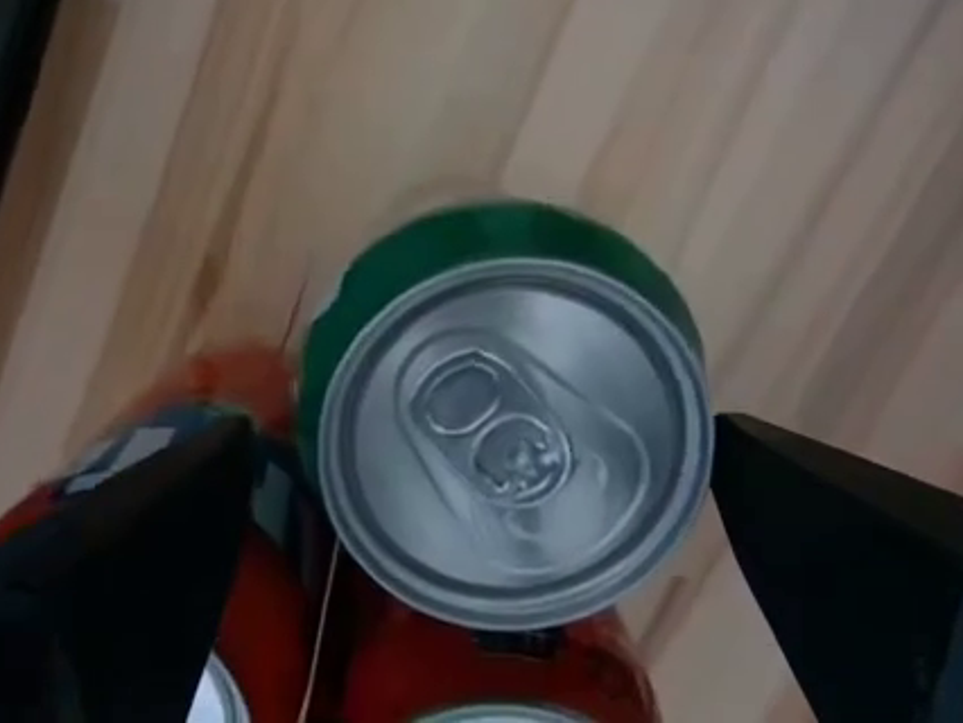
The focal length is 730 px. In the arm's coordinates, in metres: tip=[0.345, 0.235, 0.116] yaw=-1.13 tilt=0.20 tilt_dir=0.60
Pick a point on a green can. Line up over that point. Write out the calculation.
Green can: pixel (514, 441)
Where the gripper would land: (475, 450)
Error right in the picture ~ 0.004 m
Error up in the picture ~ 0.005 m
Picture right, in the arm's axes = (cos(yaw), sin(yaw)) = (cos(-1.13), sin(-1.13)) = (0.427, -0.904)
Picture up, in the arm's axes = (-sin(yaw), cos(yaw)) = (0.904, 0.427)
Move = error right * picture right + error up * picture up = 0.004 * (0.427, -0.904) + 0.005 * (0.904, 0.427) = (0.006, -0.001) m
Goal = tip + move = (0.345, 0.235) + (0.006, -0.001) = (0.351, 0.234) m
Length of the move = sqrt(0.006**2 + (-0.001)**2) = 0.006 m
Lined up before moving (within 0.02 m)? 0.006 < 0.02, so yes
